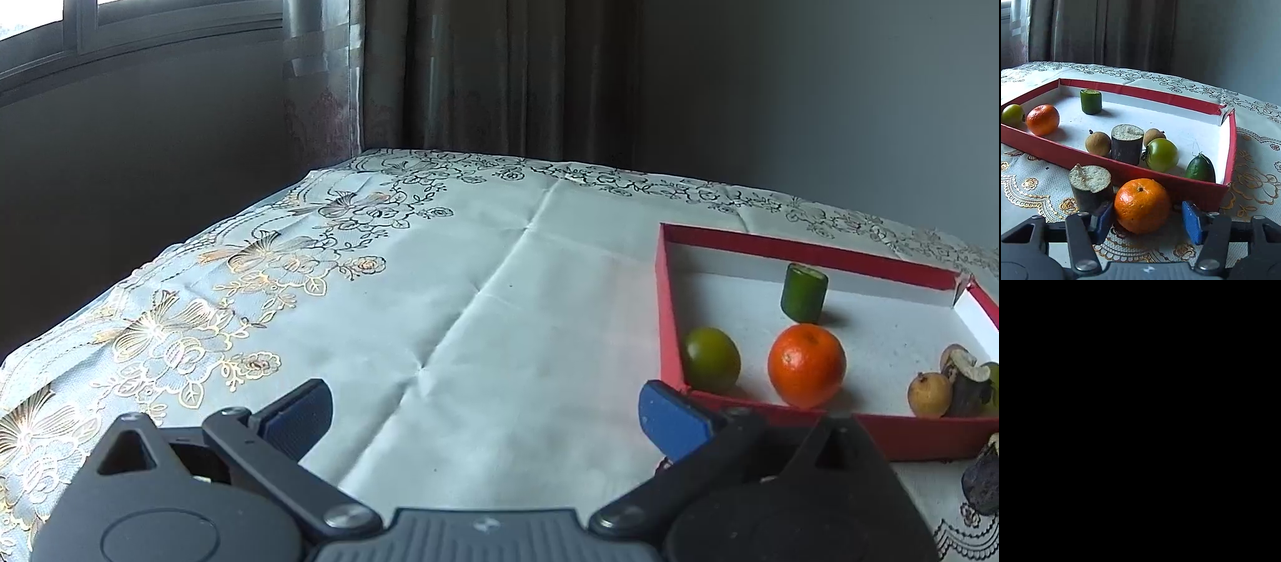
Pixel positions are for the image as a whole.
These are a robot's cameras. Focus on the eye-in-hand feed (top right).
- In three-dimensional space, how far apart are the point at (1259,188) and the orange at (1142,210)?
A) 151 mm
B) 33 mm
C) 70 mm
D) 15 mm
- A)
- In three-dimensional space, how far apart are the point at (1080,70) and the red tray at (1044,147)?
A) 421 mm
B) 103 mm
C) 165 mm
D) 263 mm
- A)
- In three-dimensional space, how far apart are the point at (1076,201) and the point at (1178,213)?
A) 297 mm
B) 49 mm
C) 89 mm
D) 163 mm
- C)
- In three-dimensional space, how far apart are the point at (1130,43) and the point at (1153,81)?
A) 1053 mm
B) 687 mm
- B)
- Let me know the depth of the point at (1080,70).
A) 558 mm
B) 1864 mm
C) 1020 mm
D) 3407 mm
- A)
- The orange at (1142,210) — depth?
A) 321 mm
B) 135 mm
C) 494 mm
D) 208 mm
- B)
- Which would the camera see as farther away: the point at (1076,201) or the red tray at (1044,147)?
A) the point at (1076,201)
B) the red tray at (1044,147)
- B)
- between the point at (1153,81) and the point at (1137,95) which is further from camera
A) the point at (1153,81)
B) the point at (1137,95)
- A)
